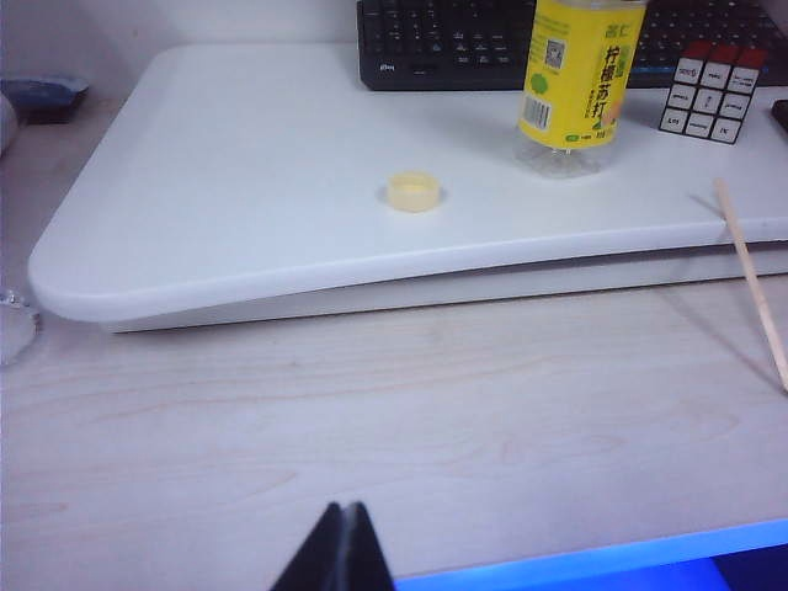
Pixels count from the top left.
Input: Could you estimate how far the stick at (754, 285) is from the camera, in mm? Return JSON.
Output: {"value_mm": 324}
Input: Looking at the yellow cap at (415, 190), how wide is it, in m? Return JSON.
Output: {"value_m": 0.033}
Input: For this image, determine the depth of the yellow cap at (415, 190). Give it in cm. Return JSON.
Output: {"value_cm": 33.6}
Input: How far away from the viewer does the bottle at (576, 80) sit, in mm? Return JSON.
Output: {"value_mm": 337}
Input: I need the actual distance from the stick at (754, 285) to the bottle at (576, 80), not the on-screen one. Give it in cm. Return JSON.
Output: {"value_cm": 15.9}
